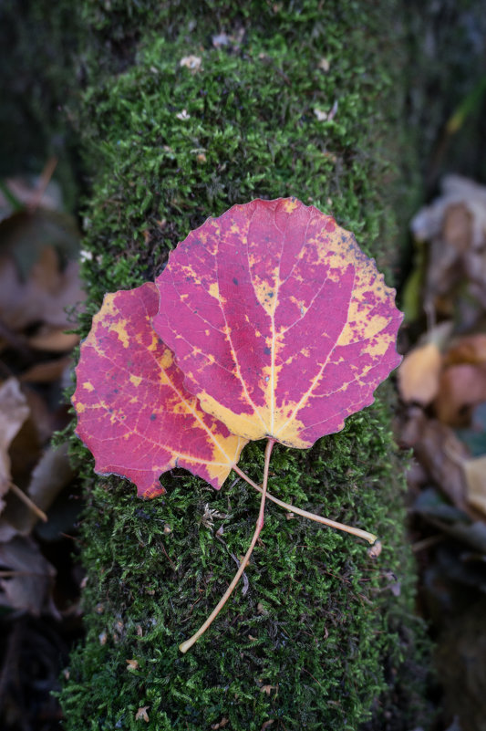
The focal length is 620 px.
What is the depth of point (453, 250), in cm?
19.4
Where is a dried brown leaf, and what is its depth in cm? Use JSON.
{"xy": [420, 374], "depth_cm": 17.6}
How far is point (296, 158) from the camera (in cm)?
12.6
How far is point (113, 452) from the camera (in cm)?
10.2
